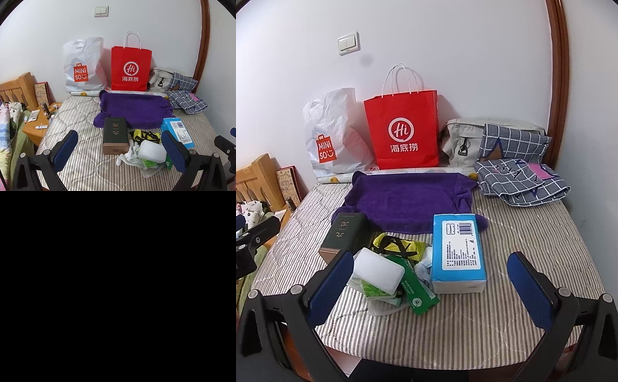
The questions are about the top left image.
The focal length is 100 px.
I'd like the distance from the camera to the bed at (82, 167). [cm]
23.5
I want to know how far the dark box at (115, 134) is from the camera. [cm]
29.0
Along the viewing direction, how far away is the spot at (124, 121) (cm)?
34.3
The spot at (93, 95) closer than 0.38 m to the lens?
No
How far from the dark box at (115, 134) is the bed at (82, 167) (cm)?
15.7
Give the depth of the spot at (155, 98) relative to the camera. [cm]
54.7
